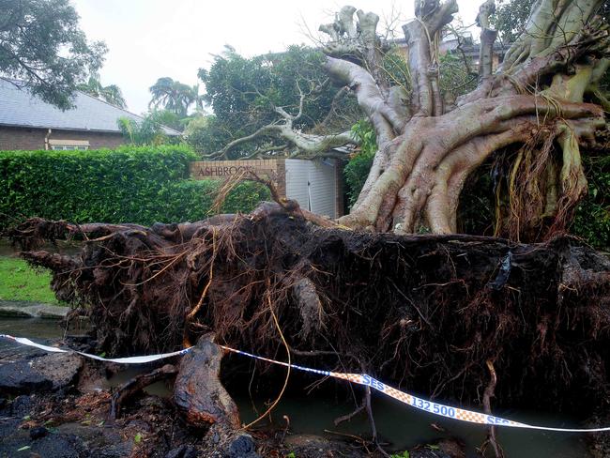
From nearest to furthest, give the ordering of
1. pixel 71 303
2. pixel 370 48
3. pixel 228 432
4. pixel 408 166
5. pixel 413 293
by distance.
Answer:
pixel 228 432 < pixel 413 293 < pixel 71 303 < pixel 408 166 < pixel 370 48

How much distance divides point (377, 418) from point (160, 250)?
278cm

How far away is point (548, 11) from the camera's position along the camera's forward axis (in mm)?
9023

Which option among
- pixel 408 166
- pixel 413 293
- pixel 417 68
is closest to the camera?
pixel 413 293

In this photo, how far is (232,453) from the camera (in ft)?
10.3

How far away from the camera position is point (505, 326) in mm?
3934

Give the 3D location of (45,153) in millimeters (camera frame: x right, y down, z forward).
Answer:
(-6470, -1884, 11852)

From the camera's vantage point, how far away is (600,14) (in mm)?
11148

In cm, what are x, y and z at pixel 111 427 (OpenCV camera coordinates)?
(-158, 162, 387)

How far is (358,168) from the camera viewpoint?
10.8 m

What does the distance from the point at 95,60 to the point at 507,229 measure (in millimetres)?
14365

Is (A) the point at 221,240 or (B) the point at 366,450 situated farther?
(A) the point at 221,240

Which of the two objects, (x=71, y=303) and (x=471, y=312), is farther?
(x=71, y=303)

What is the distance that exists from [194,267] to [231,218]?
701mm

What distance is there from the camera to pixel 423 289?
417cm

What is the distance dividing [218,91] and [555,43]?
33.1ft

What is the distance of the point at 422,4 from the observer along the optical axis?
866 cm

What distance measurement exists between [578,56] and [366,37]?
4052mm

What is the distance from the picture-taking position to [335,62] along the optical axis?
10.4 metres

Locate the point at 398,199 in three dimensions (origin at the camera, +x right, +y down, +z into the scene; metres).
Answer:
(1.24, -0.39, 6.30)

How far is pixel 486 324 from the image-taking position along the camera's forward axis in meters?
3.97

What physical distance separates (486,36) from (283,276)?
6.37m

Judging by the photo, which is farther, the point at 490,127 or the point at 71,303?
the point at 490,127
